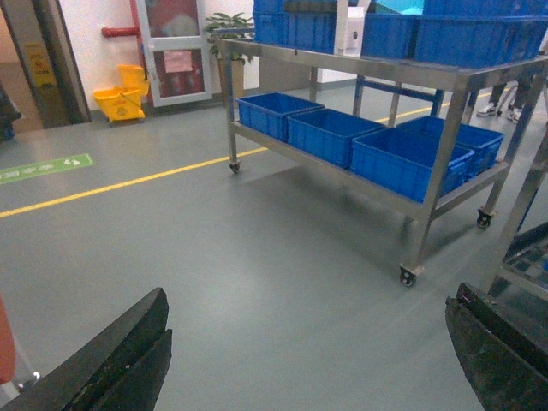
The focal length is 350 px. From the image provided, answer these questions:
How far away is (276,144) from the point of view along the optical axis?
2.006 m

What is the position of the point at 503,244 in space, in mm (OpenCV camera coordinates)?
(788, 108, 1223)

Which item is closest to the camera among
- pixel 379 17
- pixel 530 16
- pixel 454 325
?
pixel 454 325

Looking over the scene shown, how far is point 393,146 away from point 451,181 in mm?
433

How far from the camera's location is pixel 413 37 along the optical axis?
148.5 centimetres

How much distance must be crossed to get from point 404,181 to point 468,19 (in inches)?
24.87

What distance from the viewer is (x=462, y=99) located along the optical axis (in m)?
1.108

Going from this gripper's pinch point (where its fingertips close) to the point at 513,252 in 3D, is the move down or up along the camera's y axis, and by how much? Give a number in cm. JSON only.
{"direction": "down", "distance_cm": 13.1}

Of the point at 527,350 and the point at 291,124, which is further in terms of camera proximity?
the point at 291,124

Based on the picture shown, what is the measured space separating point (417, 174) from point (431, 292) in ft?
1.774

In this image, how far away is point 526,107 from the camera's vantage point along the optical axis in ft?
5.233

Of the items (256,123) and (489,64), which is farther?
(256,123)

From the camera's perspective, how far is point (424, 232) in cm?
138.7

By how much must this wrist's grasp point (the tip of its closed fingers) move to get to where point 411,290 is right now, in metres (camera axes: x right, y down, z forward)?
(0.563, 0.317, 1.428)

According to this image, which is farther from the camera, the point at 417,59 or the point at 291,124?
the point at 291,124

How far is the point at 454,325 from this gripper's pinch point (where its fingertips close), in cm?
4.7

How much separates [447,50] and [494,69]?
260mm

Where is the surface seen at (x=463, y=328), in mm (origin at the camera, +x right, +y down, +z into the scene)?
(52, 33, 99)

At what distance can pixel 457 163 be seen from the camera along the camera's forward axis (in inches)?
56.04

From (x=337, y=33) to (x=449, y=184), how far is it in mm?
825

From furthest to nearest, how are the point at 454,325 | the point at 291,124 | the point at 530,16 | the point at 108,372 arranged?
the point at 291,124 → the point at 530,16 → the point at 454,325 → the point at 108,372

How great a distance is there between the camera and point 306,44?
1.767 meters

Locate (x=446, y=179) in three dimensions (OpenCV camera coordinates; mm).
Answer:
(665, -141, 1397)

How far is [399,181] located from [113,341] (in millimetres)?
1491

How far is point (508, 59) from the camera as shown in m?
1.316

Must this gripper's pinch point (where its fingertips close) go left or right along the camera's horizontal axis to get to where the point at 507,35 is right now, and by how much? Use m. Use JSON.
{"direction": "right", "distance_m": 0.793}

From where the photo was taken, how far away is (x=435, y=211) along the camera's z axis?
136.9 cm
